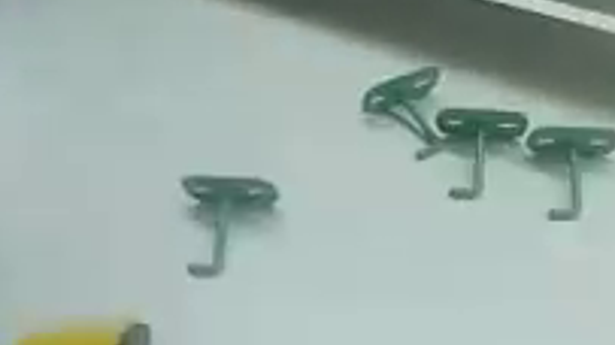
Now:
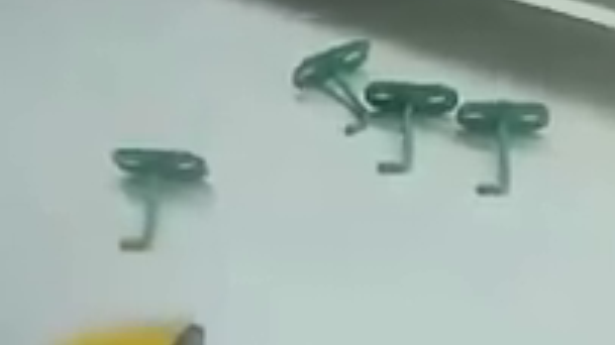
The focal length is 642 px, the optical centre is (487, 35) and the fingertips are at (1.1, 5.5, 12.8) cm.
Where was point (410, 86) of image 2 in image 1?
[481, 112]
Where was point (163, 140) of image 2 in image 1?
[233, 167]
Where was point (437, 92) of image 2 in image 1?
[509, 118]
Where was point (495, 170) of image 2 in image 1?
[567, 195]
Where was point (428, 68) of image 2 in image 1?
[497, 93]
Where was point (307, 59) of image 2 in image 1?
[376, 85]
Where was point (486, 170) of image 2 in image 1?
[558, 195]
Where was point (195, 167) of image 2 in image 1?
[265, 194]
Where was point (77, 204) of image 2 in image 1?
[146, 230]
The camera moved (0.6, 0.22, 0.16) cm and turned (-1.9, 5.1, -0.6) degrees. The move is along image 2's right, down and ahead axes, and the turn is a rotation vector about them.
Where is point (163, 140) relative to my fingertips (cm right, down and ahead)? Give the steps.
Same point in image 1: (233, 167)
Lens distortion: too large to triangulate
Estimated depth: about 27.9 cm
Right of the camera: about -15.7 cm
Down from the camera: about 5.1 cm
From the fingertips = (right, down, depth) - fingertips = (-15.7, 5.1, 27.9) - (1.1, 5.5, 12.8) = (-16.8, -0.4, 15.1) cm
Between the fingers? no
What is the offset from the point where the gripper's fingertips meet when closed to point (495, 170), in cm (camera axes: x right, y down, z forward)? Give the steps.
Same point in image 1: (567, 195)
Lens distortion: too large to triangulate
Estimated depth: about 29.1 cm
Right of the camera: about 0.4 cm
Down from the camera: about 6.3 cm
From the fingertips = (right, down, depth) - fingertips = (0.4, 6.3, 29.1) - (1.1, 5.5, 12.8) = (-0.7, 0.8, 16.3) cm
Between the fingers? no
